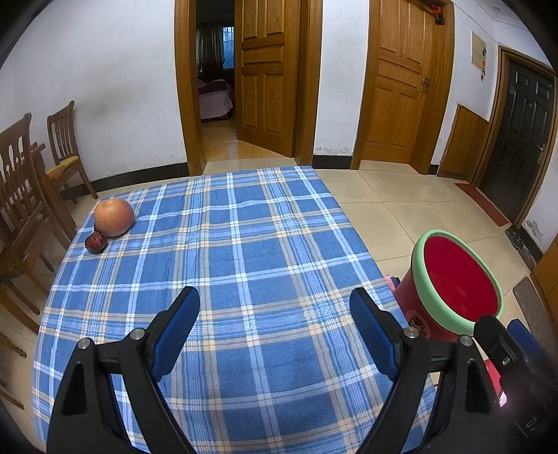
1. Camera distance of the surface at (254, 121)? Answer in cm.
approximately 191.6cm
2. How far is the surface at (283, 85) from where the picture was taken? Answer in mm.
approximately 1469mm
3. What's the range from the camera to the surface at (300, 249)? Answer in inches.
approximately 11.7in
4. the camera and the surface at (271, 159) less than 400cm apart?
yes
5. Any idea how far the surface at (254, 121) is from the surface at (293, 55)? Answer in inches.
approximately 31.6in
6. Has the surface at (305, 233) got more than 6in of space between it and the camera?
yes
